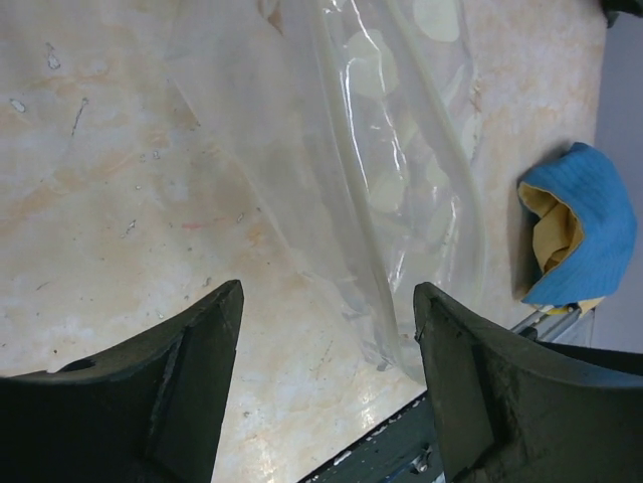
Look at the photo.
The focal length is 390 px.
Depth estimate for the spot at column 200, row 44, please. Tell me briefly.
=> The spot at column 200, row 44 sits about 8.1 inches away.
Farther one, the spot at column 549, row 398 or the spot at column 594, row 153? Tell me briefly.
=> The farther one is the spot at column 594, row 153.
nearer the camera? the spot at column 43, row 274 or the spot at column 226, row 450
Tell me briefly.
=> The spot at column 43, row 274 is closest.
